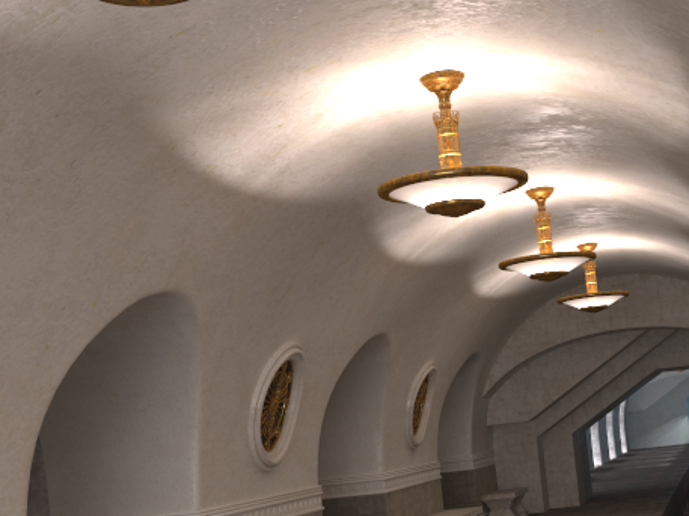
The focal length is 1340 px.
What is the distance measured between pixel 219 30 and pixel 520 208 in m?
7.76

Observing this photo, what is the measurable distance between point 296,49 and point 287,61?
0.50 ft

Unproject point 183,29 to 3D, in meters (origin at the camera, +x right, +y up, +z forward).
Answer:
(-0.82, 1.17, 7.06)

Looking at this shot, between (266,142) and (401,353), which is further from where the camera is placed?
(401,353)

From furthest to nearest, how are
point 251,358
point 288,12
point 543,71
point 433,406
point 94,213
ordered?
point 433,406 > point 251,358 > point 543,71 > point 94,213 > point 288,12

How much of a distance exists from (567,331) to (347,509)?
24.0ft

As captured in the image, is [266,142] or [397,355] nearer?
[266,142]

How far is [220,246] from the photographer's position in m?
10.1

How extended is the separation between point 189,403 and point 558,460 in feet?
50.0

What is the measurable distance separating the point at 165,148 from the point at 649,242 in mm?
10778

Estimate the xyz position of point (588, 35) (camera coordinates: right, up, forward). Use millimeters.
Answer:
(1404, 1283, 7630)

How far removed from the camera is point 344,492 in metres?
16.9

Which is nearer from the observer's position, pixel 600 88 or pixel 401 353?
pixel 600 88

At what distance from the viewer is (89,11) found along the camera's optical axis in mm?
6451

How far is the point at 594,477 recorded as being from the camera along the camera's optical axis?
35.8 meters

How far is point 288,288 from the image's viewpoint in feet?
39.0

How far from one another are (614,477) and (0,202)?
2921cm

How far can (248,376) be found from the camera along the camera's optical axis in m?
11.9

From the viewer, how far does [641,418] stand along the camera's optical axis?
59.0m

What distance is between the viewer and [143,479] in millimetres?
11237

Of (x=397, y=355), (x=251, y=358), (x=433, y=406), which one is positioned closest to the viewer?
(x=251, y=358)

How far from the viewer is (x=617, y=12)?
6953mm

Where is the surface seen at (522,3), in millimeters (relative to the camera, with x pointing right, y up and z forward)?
(973, 1391, 7297)
